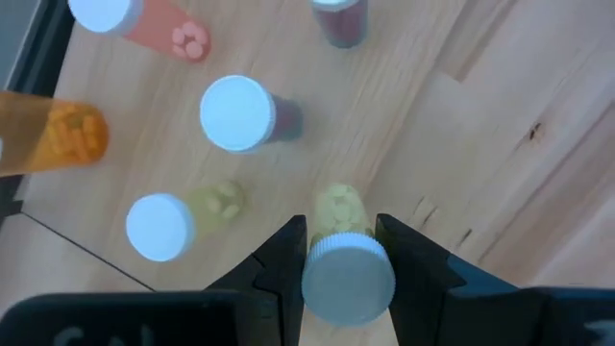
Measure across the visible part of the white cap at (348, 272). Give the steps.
Real span ≈ 2.5 cm
Opposite edges: (348, 233), (348, 325)
Span in the image = 325 - 233 = 92 px
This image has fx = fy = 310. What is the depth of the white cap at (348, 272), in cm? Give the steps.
Distance from the camera = focal length × real span / span in the image = 310 × 2.5 / 92 = 8.4 cm
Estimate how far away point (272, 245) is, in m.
0.080
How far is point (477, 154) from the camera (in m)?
0.195
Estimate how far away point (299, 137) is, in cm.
16.9
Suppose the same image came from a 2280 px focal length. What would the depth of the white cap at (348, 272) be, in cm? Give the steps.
Distance from the camera = focal length × real span / span in the image = 2280 × 2.5 / 92 = 62.0 cm
